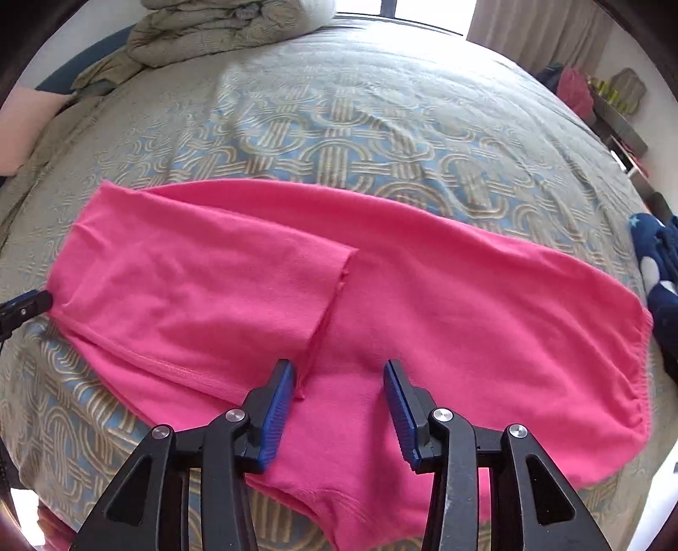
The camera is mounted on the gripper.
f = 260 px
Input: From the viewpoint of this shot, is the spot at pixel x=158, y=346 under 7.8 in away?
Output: yes
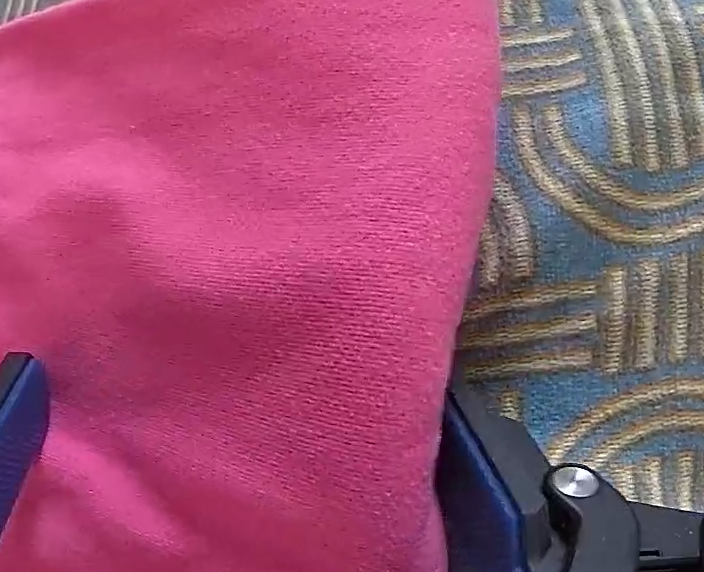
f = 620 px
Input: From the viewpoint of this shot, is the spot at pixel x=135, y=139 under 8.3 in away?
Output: yes
